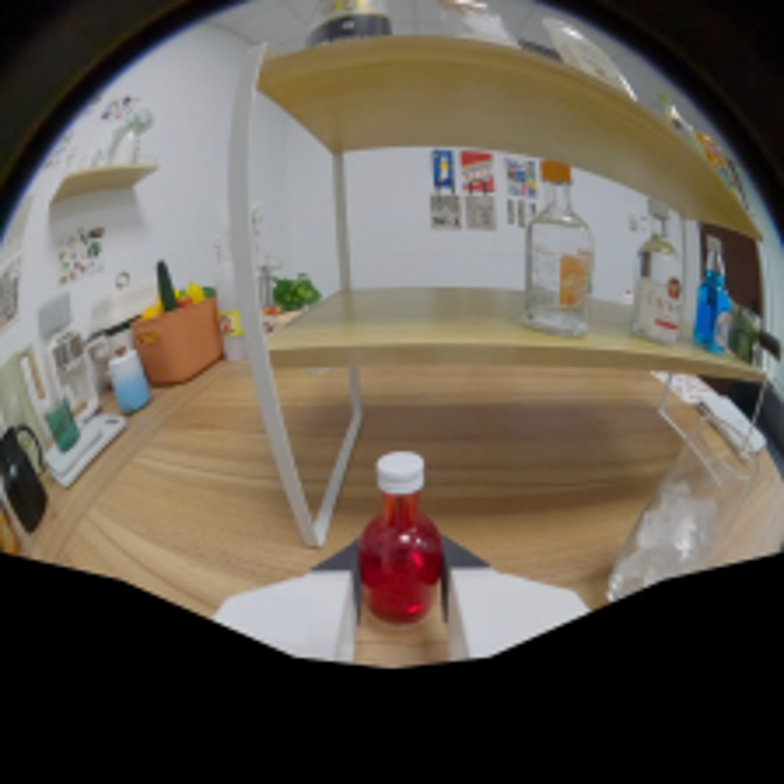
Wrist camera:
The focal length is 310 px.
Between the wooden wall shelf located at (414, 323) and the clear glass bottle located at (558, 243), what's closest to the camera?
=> the clear glass bottle
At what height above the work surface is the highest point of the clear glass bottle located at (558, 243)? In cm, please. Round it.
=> 25 centimeters
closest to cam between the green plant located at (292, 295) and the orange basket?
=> the orange basket
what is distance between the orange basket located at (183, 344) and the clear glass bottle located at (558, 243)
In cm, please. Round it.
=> 62 centimeters
